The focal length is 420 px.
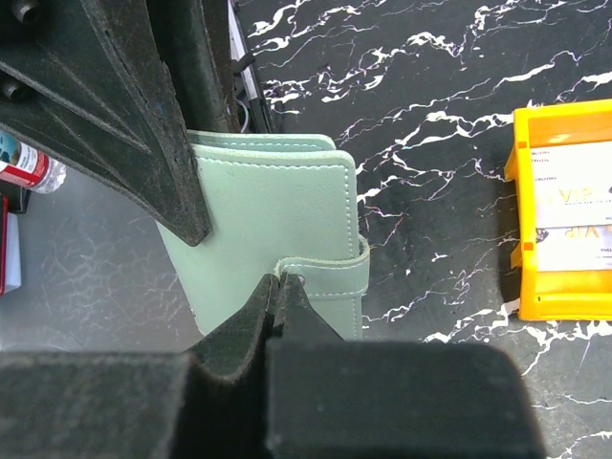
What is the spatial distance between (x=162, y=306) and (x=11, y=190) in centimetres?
34.4

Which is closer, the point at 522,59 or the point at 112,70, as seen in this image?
the point at 112,70

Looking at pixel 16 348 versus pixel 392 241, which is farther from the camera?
pixel 16 348

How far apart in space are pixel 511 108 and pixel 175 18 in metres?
0.421

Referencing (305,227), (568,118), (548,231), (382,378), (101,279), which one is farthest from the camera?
(101,279)

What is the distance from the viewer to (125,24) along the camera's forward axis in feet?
0.316

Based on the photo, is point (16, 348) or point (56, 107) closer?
point (56, 107)

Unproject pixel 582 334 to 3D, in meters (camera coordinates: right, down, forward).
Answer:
(0.250, 0.095, 0.373)

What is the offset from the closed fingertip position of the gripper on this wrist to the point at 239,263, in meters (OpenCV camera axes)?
(-0.015, -0.007, 0.002)

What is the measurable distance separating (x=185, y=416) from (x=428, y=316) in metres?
0.411

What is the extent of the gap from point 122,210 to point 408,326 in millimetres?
416

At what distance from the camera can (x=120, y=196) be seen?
59.0 centimetres

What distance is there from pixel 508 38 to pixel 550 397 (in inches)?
14.81

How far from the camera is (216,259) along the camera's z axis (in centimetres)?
15.4

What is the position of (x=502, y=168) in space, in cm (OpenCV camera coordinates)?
(20.4, -6.3, 43.1)

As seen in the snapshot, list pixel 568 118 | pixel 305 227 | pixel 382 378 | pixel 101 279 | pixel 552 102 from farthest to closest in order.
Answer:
pixel 101 279 > pixel 552 102 > pixel 568 118 > pixel 305 227 > pixel 382 378

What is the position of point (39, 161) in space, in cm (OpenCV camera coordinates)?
(-38.7, -9.9, 59.3)

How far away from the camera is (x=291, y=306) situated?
0.347 ft

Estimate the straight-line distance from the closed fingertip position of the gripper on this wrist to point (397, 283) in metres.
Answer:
0.308

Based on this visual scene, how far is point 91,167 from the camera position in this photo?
0.133 metres

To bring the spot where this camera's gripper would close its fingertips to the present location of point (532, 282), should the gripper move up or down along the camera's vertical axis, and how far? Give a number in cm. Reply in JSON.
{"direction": "down", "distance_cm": 2.4}

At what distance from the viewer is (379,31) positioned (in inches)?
20.47

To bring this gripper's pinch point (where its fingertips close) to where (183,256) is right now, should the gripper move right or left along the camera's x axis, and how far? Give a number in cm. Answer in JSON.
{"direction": "left", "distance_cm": 3.8}

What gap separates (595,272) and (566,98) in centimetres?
18.1

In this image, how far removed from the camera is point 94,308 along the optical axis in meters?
0.557

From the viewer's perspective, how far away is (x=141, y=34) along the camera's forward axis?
3.96 inches

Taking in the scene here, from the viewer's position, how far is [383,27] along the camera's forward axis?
0.519 m
